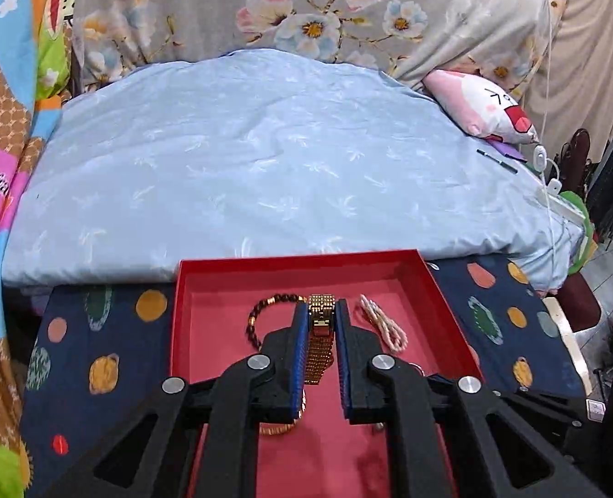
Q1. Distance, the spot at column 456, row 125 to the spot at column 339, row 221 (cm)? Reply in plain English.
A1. Going straight from the spot at column 456, row 125 to the spot at column 339, row 221 covers 72.5 centimeters.

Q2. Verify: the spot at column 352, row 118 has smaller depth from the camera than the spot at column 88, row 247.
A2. Nope.

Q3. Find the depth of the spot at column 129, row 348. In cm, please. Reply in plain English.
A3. Seen from the camera, the spot at column 129, row 348 lies at a depth of 21.8 centimeters.

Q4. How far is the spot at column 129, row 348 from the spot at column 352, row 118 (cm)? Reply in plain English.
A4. A straight line from the spot at column 129, row 348 to the spot at column 352, row 118 would be 60.9 centimeters long.

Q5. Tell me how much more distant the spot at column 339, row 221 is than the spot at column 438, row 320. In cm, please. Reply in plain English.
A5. Along the depth axis, the spot at column 339, row 221 lies beyond the spot at column 438, row 320 by 7.8 centimeters.

